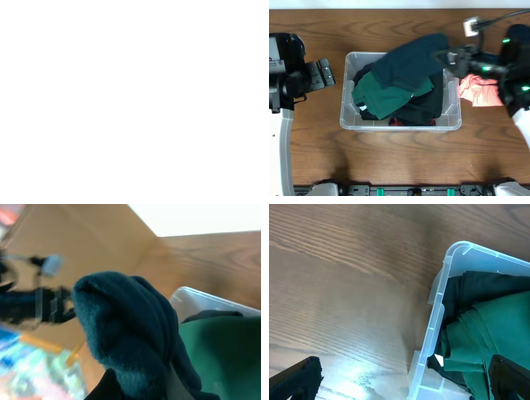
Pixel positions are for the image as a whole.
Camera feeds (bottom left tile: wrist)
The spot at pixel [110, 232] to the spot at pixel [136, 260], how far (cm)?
roughly 20.4 centimeters

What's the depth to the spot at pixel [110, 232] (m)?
roughly 0.875 meters

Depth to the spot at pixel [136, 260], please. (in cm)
roughly 97.5 centimeters

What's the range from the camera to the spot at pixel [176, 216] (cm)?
roughly 70.4 centimeters

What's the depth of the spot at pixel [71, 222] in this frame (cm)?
roughly 80.4 centimeters

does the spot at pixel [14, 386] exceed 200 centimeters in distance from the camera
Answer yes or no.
no

